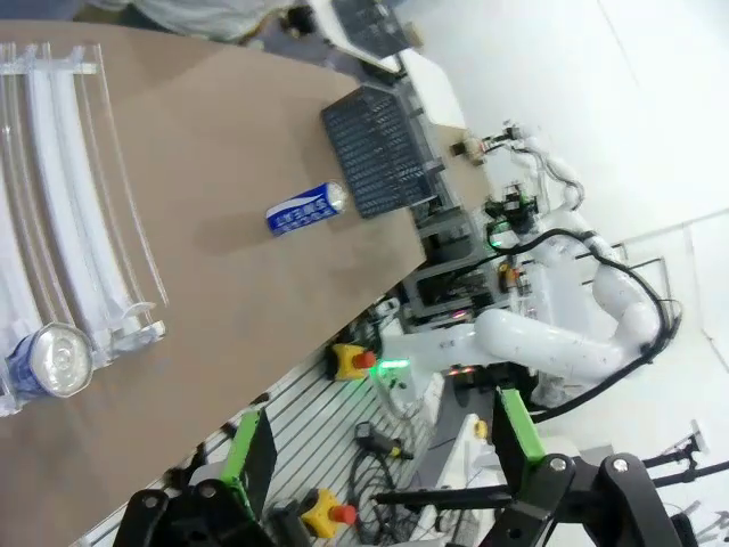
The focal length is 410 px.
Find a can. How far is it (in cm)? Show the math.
Pixel: (322, 202)
Endpoints: (301, 194), (311, 223)
Span in pixels = sqrt((311 - 301)^2 + (223 - 194)^2) = 31 px
Physical span: about 5.0 cm
Distance from the camera = focal length * physical span / span in pixels = 410 * 5.0 / 31 = 66.1 cm
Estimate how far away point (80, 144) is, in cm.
37.9
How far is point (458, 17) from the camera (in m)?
3.544
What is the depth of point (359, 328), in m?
1.061
